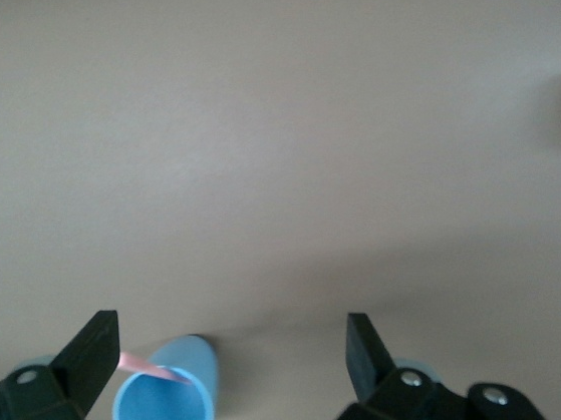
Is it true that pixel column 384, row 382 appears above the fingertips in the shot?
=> no
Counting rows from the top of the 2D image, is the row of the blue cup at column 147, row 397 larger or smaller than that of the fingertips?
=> larger
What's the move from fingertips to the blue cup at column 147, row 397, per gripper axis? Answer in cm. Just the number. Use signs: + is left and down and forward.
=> [9.4, 16.2, 17.6]
